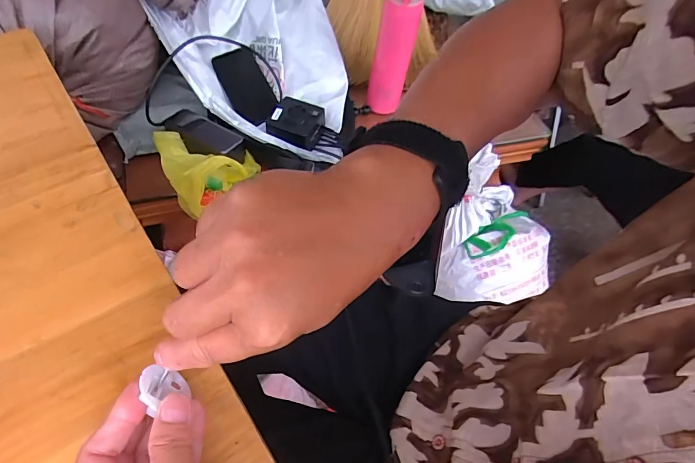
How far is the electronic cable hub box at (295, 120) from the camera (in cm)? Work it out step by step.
Endpoints: (273, 111), (322, 134)
Real span ≈ 9.0 cm
Apparent span = √((322 - 273)² + (134 - 111)²) = 54 px
Focal length ≈ 400 px
Distance = focal length × real span / apparent span = 400 × 9.0 / 54 = 66.7 cm
